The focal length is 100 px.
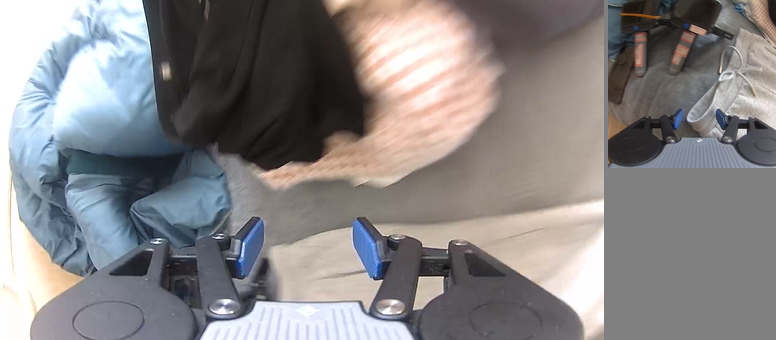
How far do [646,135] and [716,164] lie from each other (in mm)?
53

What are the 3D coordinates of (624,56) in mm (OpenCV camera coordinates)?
(-194, -82, 222)

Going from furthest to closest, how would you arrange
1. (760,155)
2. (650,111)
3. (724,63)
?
(724,63) → (650,111) → (760,155)

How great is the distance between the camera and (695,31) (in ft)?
0.523

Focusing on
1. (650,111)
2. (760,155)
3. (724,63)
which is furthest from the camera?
(724,63)

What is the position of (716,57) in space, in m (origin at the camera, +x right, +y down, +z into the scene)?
(0.063, -0.067, 0.236)

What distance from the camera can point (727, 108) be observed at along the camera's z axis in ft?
0.578

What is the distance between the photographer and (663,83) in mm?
205

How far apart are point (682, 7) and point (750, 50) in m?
0.205

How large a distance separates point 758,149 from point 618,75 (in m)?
0.299

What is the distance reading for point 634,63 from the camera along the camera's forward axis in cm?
22.1

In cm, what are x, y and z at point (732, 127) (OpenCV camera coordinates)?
(3.5, 3.7, 7.2)

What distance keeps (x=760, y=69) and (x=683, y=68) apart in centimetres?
19.3

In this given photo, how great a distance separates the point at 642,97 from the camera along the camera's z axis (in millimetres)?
192

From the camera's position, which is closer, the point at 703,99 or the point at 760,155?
the point at 760,155

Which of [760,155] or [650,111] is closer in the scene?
[760,155]

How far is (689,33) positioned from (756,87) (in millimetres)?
198

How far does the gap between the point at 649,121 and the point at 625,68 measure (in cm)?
20.1

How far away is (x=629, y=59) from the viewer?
219 mm

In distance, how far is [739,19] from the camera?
0.995 feet

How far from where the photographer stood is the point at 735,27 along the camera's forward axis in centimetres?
28.3

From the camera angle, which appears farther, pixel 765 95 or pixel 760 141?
pixel 765 95

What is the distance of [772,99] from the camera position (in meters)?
0.187
